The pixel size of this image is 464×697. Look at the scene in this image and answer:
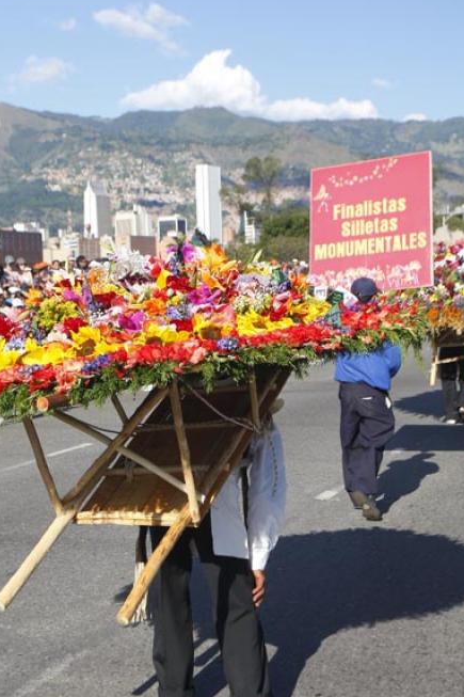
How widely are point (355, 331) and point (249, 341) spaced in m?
0.65

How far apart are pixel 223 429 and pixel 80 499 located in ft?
2.49

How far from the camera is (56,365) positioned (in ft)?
12.4

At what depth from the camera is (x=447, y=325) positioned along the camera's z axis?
473 inches

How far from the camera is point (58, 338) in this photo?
401cm

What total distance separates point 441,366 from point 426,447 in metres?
1.89

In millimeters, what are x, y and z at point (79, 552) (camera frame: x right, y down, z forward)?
(-1046, 1397, 7188)

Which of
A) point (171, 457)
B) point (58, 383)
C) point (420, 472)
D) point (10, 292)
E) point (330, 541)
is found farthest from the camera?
point (10, 292)

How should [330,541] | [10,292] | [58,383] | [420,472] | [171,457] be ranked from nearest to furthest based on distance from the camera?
[58,383]
[171,457]
[330,541]
[420,472]
[10,292]

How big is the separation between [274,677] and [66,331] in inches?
79.7

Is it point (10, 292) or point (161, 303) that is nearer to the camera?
point (161, 303)

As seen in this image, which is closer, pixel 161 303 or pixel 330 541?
pixel 161 303

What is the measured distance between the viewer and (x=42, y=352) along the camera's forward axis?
154 inches

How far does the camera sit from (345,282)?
33.6ft

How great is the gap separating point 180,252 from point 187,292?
1.06ft

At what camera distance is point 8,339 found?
420 centimetres

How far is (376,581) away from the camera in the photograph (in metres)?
6.44

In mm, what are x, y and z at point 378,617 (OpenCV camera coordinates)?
(802, 1476, 5781)

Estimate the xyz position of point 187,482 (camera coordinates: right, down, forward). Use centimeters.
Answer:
(-17, 52, 410)

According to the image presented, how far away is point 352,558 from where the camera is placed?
22.9ft

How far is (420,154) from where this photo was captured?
1024 cm

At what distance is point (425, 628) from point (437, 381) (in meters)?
11.7

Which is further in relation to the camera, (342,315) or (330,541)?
(330,541)
